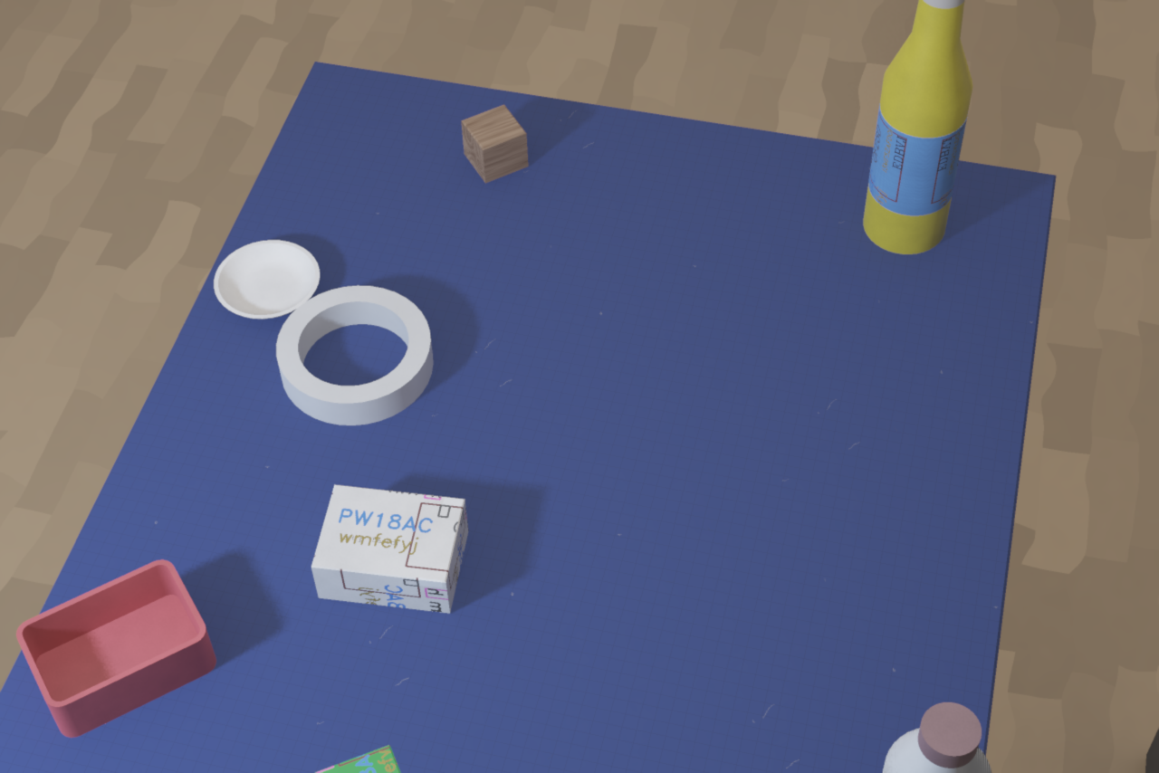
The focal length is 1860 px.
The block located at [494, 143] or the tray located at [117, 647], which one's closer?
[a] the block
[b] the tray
[b]
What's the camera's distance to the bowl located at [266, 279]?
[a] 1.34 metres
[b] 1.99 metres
[a]
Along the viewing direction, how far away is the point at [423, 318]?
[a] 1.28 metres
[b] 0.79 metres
[a]
